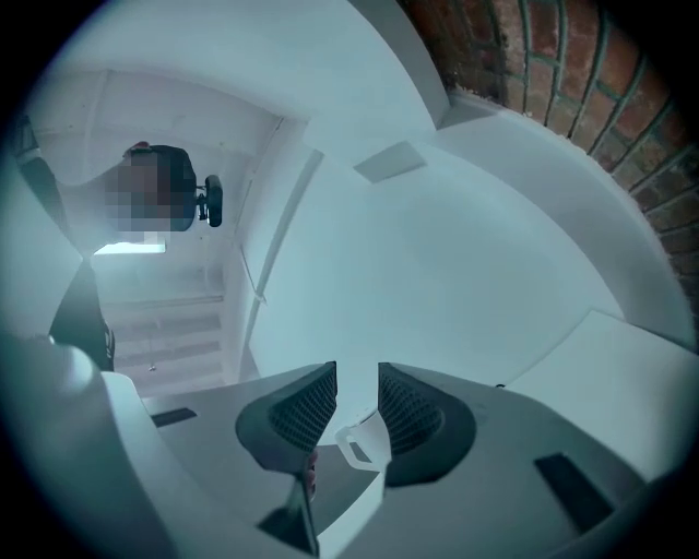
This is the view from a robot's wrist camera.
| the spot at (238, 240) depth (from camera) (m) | 1.607 |
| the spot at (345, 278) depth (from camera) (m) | 0.732 |
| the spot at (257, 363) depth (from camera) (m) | 1.624 |
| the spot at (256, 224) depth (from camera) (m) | 1.270 |
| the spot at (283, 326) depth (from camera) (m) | 1.127 |
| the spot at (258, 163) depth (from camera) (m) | 1.246 |
